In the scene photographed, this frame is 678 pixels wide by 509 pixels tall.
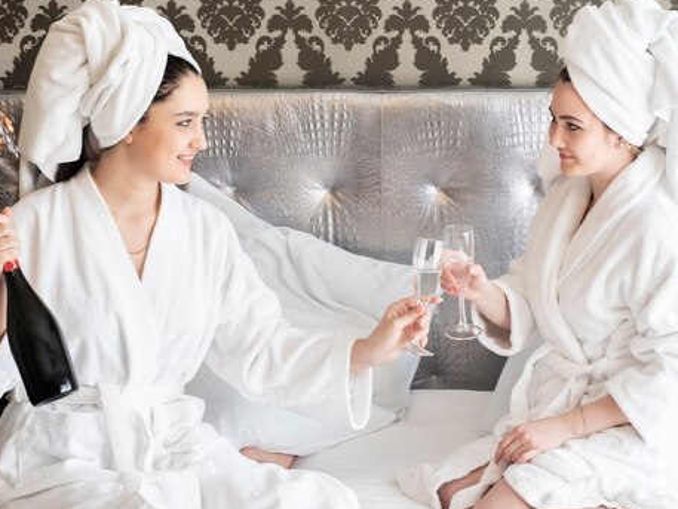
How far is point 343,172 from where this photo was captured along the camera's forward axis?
11.0 feet

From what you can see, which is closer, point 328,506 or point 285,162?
point 328,506

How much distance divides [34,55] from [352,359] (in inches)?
56.6

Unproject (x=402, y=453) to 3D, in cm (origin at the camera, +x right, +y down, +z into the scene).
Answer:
(15, 46, 294)

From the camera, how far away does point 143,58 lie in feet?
8.12

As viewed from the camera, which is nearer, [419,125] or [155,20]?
[155,20]

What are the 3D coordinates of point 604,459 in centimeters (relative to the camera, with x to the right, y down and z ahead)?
(53, 41, 250)

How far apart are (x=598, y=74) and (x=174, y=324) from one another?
997 millimetres

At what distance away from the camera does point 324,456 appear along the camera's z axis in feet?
9.81

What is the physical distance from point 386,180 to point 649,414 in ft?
3.67

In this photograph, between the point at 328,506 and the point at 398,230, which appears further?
the point at 398,230

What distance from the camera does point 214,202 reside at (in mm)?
3264

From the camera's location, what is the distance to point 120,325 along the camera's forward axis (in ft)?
8.25

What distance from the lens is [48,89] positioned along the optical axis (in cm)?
244

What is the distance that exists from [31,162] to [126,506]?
0.77m

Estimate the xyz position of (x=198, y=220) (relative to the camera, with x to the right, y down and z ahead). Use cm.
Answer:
(-30, -7, 271)

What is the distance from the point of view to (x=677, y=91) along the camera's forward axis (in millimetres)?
2456

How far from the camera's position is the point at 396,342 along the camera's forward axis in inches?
100

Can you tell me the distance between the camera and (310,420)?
2.99m

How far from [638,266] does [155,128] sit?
39.7 inches

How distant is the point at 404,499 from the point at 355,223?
905 millimetres
